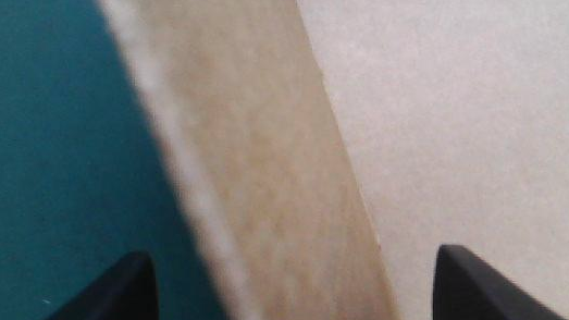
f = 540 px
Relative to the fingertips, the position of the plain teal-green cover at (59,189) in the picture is higher.
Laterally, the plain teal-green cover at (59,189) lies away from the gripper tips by 77 millimeters left.
